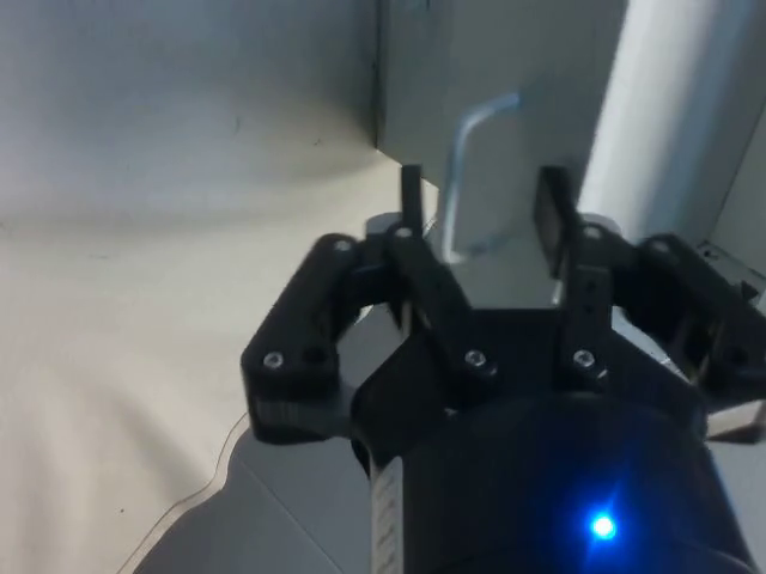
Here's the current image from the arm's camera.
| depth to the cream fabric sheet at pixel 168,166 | 493 mm |
